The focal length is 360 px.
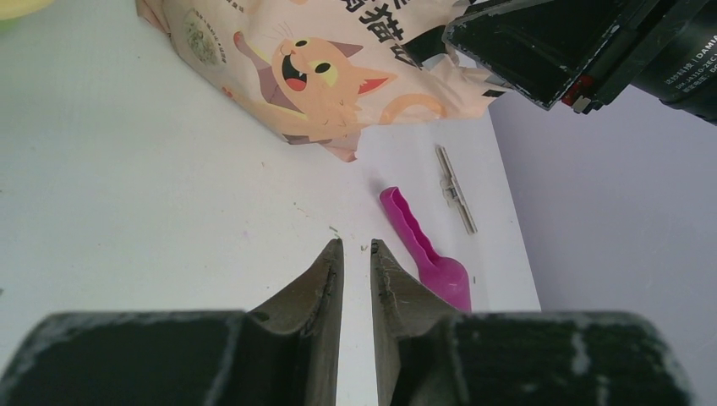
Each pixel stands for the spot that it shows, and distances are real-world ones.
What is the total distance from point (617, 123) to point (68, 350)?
795 mm

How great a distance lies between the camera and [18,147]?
0.23 m

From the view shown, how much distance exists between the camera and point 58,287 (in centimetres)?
22.6

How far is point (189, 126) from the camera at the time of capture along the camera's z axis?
12.41 inches

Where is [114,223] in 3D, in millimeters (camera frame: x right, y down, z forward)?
(-175, 14, 257)

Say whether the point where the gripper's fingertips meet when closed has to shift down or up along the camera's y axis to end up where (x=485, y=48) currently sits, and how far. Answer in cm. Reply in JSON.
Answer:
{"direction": "up", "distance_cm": 11.2}

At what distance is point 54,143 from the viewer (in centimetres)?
24.6

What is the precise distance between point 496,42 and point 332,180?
237 mm

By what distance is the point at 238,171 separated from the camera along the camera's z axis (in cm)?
33.5

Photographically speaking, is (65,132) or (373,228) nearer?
(65,132)

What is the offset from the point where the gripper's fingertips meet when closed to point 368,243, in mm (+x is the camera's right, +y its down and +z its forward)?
(11, 27, 272)

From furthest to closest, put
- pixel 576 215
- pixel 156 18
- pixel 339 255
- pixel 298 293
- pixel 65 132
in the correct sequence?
pixel 576 215 → pixel 156 18 → pixel 65 132 → pixel 339 255 → pixel 298 293

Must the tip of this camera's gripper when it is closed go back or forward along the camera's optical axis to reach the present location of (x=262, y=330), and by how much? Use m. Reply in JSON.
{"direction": "back", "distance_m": 0.109}

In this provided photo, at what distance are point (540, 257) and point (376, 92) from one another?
0.59 meters

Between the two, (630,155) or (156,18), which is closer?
(156,18)

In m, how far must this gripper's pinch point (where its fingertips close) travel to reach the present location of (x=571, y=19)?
0.17

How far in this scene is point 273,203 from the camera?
0.35 m

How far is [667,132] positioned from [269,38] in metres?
0.66

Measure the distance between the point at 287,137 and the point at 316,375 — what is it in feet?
1.04

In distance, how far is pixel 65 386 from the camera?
1.17 inches

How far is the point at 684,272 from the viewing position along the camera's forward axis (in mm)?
570

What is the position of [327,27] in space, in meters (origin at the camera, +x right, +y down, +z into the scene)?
(-0.023, -0.125, 0.255)

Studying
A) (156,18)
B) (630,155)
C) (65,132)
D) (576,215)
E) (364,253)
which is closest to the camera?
(65,132)

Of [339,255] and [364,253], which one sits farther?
[364,253]

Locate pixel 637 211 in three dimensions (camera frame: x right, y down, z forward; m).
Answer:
(0.475, 0.012, 0.617)

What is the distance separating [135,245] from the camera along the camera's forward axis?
0.26 metres

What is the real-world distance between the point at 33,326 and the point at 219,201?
0.14m
